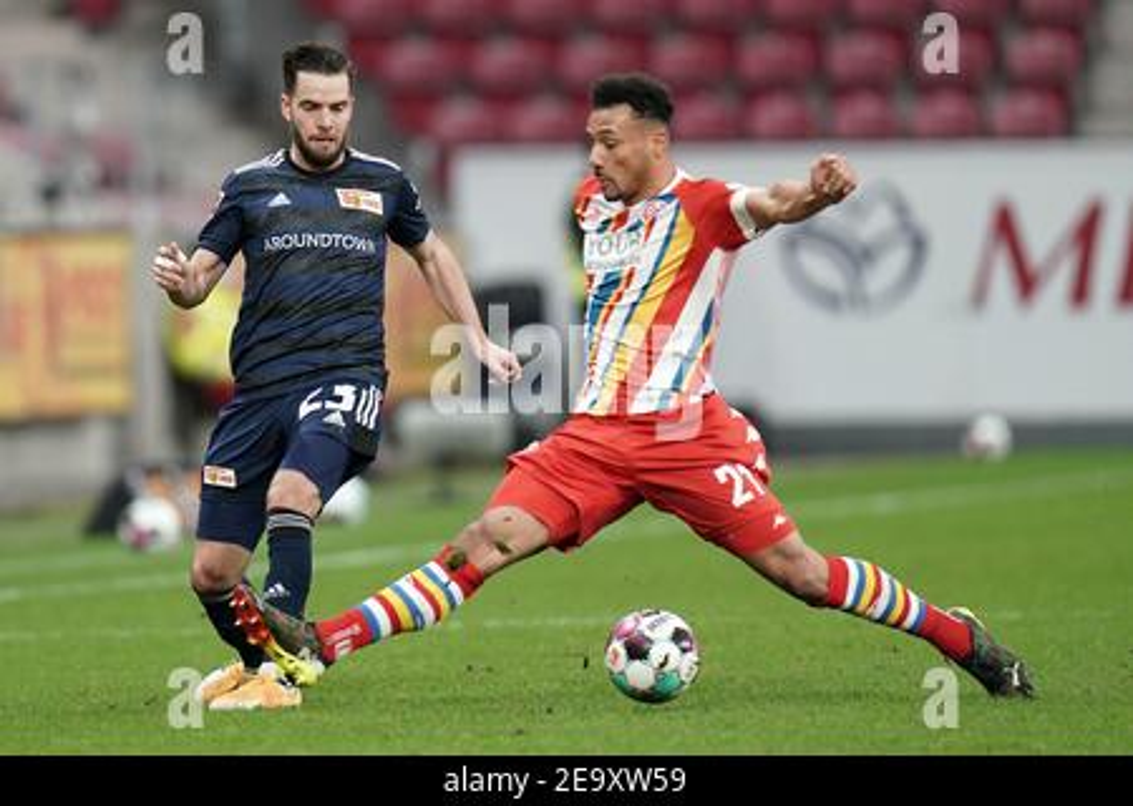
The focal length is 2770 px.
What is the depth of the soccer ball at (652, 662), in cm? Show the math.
Edges: (603, 659), (700, 659)
True span ≈ 30.9 cm
Apparent span = 700 − 603 = 97 px
Depth = focal length × true span ÷ apparent span = 2770 × 30.9 ÷ 97 = 882.4 cm
